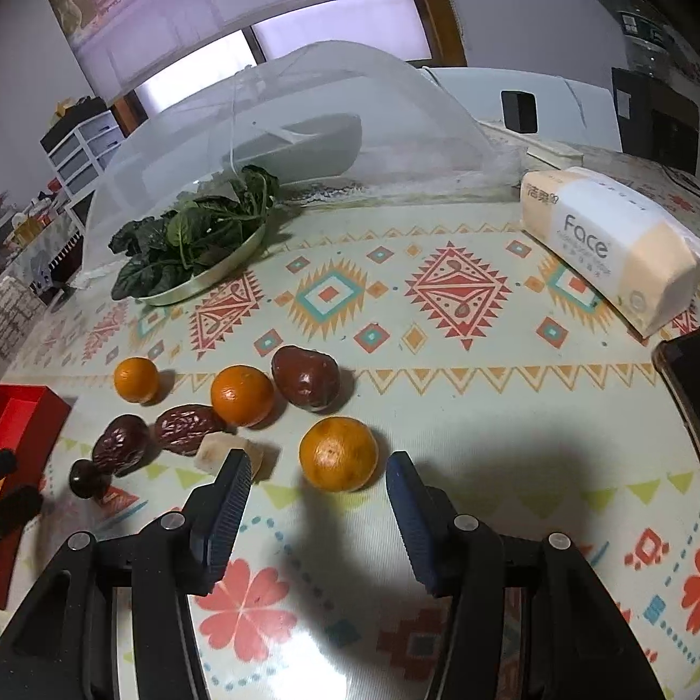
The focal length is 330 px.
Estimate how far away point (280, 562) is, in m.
0.133
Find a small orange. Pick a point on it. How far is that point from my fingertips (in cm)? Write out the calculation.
Where the fingertips would meet: at (318, 462), depth ~ 12.9 cm
Small orange: at (242, 392), depth ~ 16.5 cm
Forward = object depth - fingertip depth = 16.5 - 12.9 = 3.6 cm
Right of the fingertips ~ -3.9 cm
Down from the fingertips ~ -2.6 cm
Straight-line distance = sqrt(forward**2 + right**2 + down**2) = sqrt(3.6**2 + (-3.9)**2 + (-2.6)**2) = 5.9 cm
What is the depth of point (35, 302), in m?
0.648
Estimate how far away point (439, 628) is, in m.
0.095
